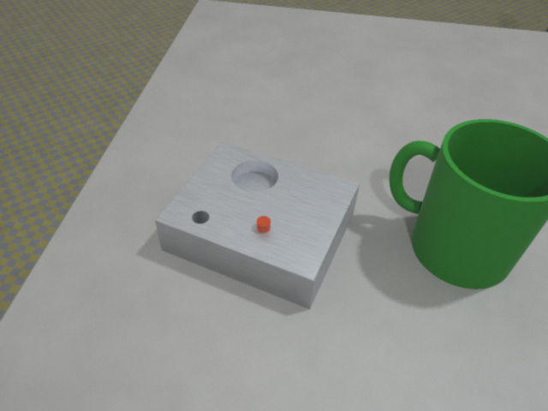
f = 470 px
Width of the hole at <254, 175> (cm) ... 3.5
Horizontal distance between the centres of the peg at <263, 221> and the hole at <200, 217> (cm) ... 4.4
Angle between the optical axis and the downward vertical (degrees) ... 44
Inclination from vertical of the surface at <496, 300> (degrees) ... 90
